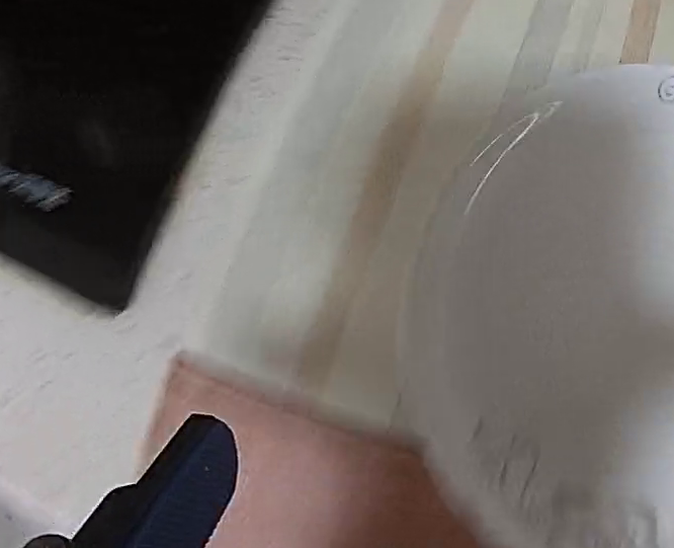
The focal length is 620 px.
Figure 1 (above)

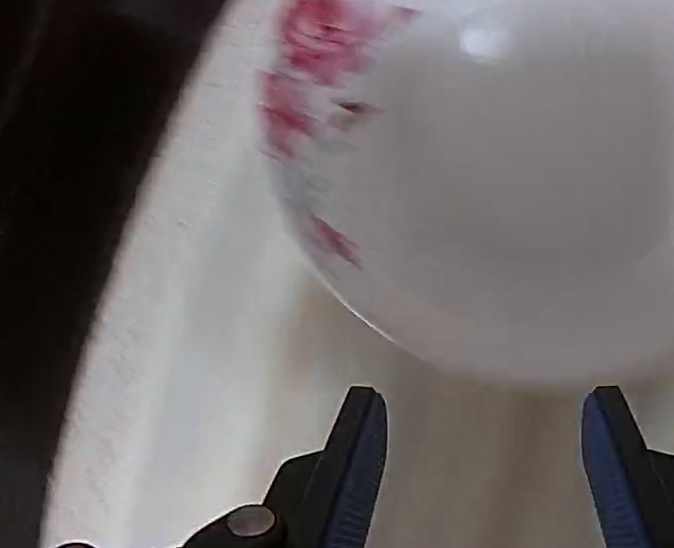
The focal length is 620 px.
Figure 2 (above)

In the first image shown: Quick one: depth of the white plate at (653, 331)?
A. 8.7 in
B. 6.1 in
A
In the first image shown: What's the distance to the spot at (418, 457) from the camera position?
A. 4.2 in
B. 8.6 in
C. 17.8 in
B
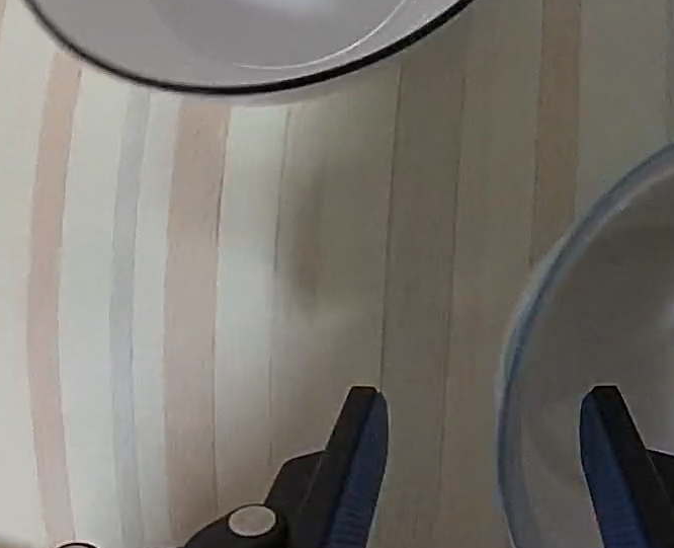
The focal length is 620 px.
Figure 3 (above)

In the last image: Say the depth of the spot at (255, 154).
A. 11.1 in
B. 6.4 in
B
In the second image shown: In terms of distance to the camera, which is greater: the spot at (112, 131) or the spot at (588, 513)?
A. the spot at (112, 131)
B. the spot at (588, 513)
A
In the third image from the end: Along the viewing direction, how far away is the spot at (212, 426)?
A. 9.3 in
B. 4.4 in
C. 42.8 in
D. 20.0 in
B
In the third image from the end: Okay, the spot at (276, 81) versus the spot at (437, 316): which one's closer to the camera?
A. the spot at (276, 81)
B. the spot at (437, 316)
B
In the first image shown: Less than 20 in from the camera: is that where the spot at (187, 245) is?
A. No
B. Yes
B
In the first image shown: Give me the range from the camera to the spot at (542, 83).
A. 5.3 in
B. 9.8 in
B
